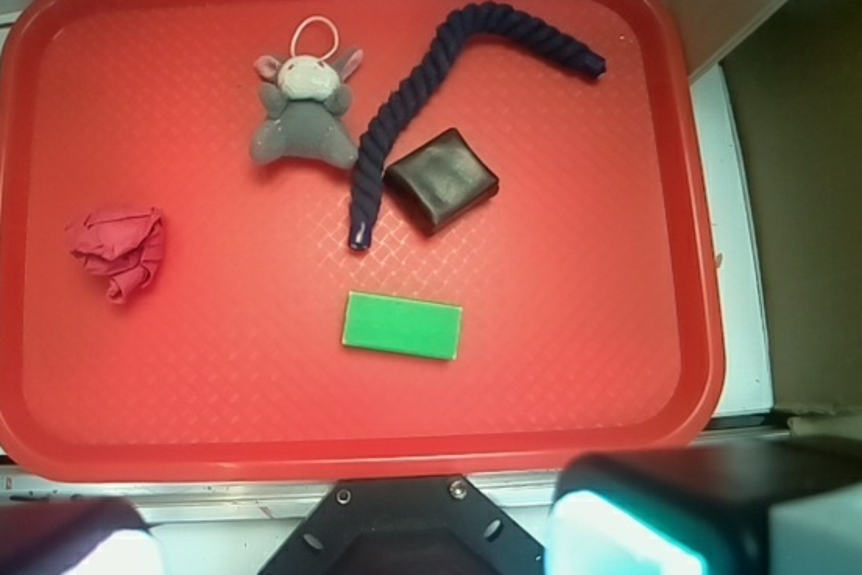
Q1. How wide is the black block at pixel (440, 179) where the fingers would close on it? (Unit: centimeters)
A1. 4.7 cm

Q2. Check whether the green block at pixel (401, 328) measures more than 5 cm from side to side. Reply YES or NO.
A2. NO

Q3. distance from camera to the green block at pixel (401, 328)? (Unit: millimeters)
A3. 305 mm

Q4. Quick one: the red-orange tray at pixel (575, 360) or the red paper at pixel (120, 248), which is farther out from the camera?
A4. the red-orange tray

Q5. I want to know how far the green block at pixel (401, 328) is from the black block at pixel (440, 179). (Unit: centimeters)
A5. 9.1 cm

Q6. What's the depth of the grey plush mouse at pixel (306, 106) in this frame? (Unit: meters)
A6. 0.298 m

